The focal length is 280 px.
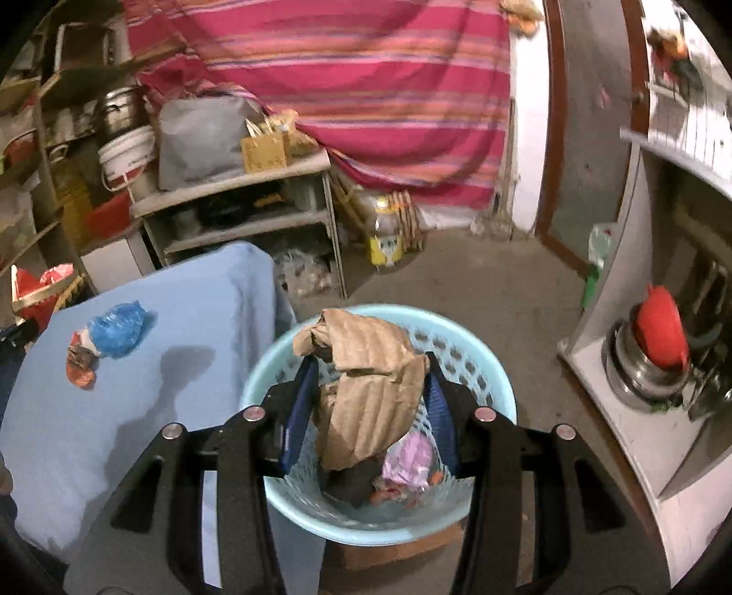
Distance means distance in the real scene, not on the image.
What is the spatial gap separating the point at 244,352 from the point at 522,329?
98.0cm

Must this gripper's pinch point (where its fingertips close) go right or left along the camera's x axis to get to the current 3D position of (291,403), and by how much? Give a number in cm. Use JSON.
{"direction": "left", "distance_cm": 2.4}

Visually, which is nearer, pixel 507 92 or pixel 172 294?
pixel 172 294

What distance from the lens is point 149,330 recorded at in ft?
1.144

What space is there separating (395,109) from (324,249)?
29.07 inches

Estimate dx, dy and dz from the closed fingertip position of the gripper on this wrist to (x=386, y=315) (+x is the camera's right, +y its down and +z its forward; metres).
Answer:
(0.024, -0.009, 0.200)

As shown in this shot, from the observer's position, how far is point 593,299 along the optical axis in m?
0.544

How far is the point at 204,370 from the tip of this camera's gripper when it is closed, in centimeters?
26.0

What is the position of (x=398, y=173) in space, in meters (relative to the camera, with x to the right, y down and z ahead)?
(0.160, -0.584, 1.300)

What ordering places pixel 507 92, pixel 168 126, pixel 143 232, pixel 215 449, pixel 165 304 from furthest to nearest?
pixel 507 92 > pixel 143 232 > pixel 168 126 > pixel 165 304 > pixel 215 449

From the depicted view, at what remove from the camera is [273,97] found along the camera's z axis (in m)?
0.973

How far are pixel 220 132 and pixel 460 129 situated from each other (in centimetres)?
109.6

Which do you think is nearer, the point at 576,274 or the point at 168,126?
the point at 168,126

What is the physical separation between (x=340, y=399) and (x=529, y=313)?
1.143 metres

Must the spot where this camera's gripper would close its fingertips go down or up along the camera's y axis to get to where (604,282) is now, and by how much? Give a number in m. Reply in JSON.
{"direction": "up", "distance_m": 0.060}

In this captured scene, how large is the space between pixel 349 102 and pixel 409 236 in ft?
2.292

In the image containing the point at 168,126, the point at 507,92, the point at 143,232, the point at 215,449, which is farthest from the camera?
the point at 507,92

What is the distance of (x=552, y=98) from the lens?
95.2cm

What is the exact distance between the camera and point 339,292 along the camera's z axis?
118.5cm

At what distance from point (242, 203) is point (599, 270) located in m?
1.286

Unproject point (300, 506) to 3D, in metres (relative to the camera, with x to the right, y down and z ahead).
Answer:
(-0.050, 0.166, 0.168)

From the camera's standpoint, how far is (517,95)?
115.2 cm

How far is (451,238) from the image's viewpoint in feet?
5.009

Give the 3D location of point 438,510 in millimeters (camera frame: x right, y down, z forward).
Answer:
(62, 185, 180)

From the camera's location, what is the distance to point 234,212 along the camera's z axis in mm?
958

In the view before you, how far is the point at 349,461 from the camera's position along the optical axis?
0.093 meters
